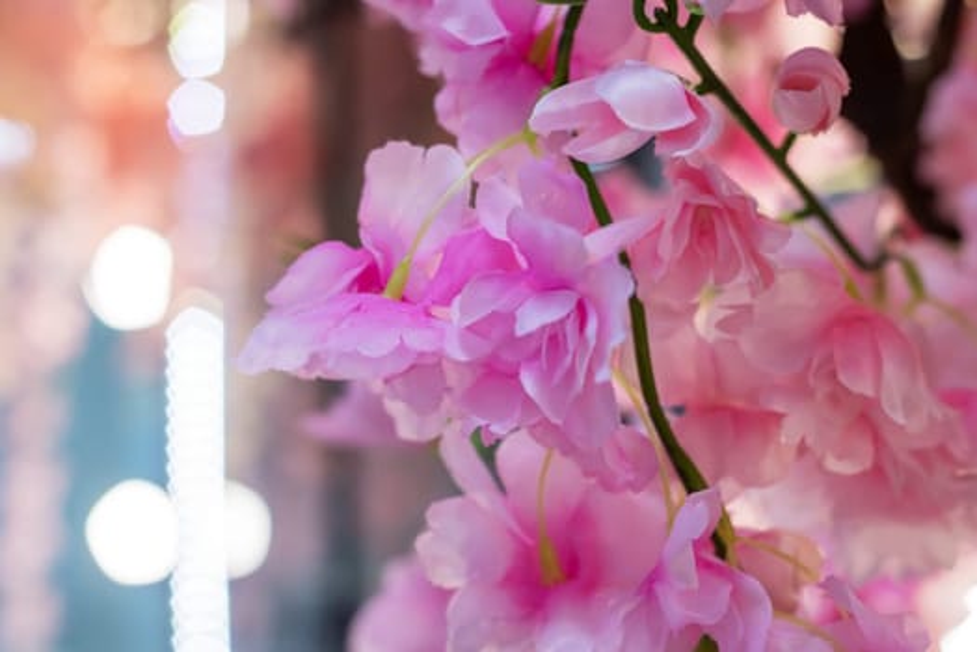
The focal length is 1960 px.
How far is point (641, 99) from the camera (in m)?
0.431
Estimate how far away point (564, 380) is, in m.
0.429
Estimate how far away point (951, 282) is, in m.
0.643
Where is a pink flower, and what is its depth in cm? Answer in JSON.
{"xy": [542, 336], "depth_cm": 43.3}
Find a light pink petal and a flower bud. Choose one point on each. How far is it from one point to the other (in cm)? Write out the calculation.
Light pink petal: at (410, 200), depth ≈ 46.6 cm
Flower bud: at (810, 90), depth ≈ 46.2 cm
Gap across the image ≈ 9.8 cm
Depth gap = 46.6 - 46.2 = 0.4 cm
Straight-line distance = √(gap across the image² + depth gap²) = √(9.8² + 0.4²) = 9.8 cm
